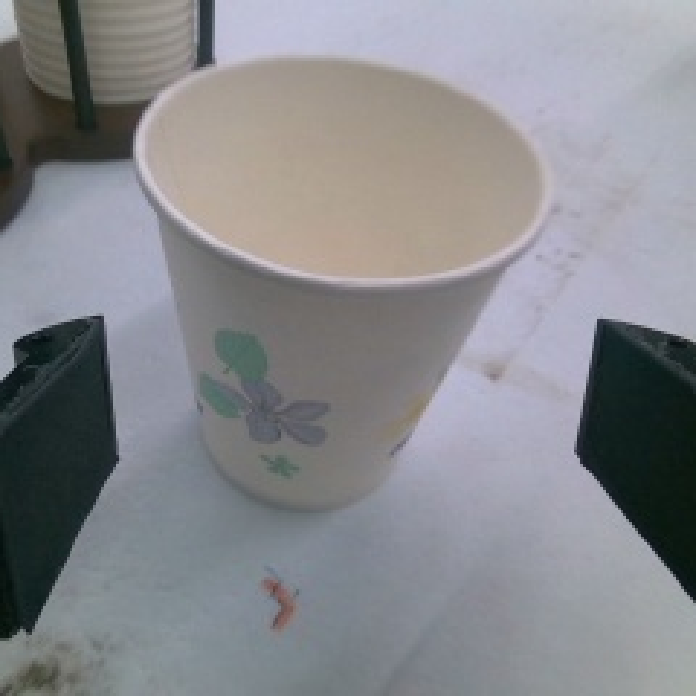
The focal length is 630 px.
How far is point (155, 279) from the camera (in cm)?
20.1
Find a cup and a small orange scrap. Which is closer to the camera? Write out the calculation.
Cup: at (334, 349), depth ≈ 9.9 cm
Small orange scrap: at (282, 601), depth ≈ 13.6 cm
Compare the depths: 9.9 < 13.6
Closer to the camera: cup
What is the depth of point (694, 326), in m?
0.21
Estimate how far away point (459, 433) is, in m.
0.17
